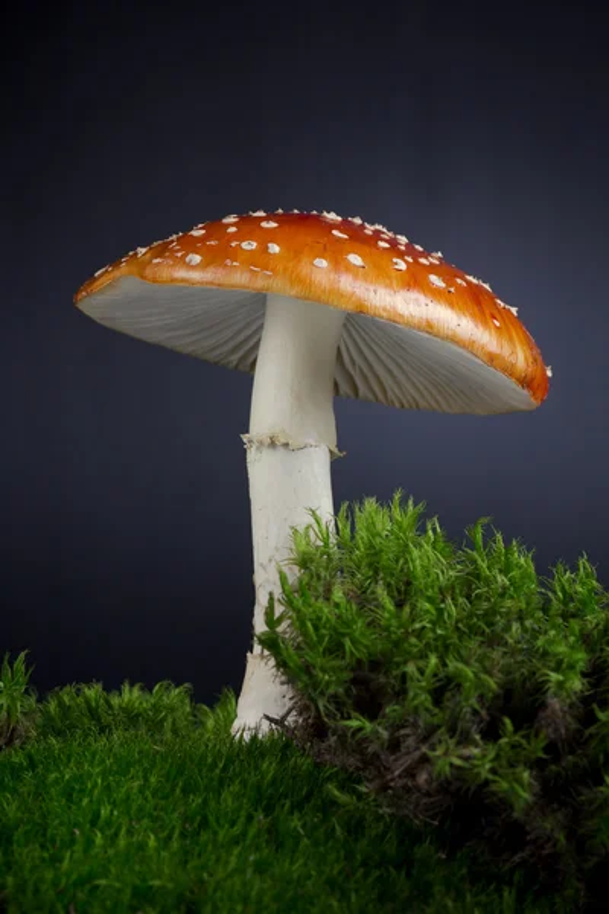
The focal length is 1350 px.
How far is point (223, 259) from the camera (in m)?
0.33
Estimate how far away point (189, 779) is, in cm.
31.4
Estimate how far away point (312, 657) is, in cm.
30.5
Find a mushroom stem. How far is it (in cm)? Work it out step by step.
Pixel: (286, 468)
Endpoints: (256, 730), (305, 303)
Size in the image = √((305 - 256)² + (730 - 303)²) = 430 px
True size ≈ 11.7 cm
Distance from the camera = focal length × true size / size in the image = 1350 × 11.7 / 430 = 36.7 cm
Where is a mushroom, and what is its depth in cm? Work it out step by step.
Pixel: (312, 357)
Endpoints: (285, 713), (312, 215)
Size in the image = √((312 - 285)² + (713 - 215)²) = 499 px
True size ≈ 13.5 cm
Distance from the camera = focal length × true size / size in the image = 1350 × 13.5 / 499 = 36.5 cm
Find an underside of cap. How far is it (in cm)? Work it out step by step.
Pixel: (358, 349)
Endpoints: (84, 299), (536, 404)
Size in the image = √((536 - 84)² + (404 - 299)²) = 464 px
True size ≈ 13.7 cm
Distance from the camera = focal length × true size / size in the image = 1350 × 13.7 / 464 = 39.9 cm
